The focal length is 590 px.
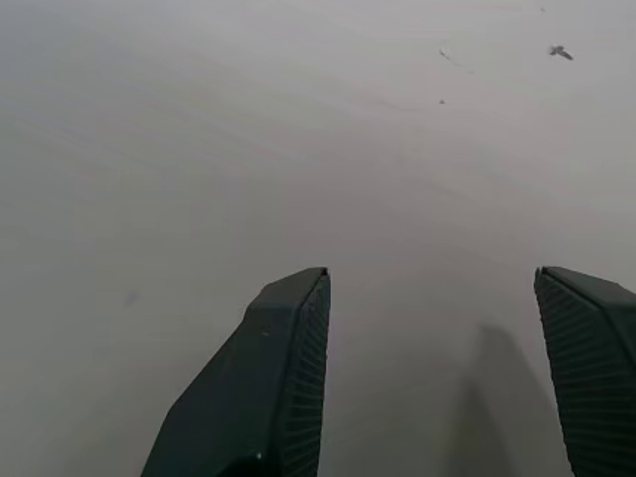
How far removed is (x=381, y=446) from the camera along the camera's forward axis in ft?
0.281

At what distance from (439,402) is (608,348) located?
0.096 feet

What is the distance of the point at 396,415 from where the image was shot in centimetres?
8.9

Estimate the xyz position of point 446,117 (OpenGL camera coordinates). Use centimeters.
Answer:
(3.3, 3.1, -14.8)

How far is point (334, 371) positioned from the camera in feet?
0.305

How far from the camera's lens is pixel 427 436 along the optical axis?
0.087 meters

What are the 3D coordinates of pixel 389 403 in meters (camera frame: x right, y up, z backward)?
(0.011, -0.026, -0.090)

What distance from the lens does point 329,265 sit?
0.357 feet

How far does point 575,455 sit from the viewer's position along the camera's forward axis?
3.22 inches

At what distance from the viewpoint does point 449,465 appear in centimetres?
8.4

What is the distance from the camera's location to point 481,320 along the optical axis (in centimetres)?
10.0

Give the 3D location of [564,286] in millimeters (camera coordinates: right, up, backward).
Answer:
(40, -8, -91)

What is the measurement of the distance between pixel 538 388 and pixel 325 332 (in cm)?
3.5

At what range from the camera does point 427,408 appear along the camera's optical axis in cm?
9.0
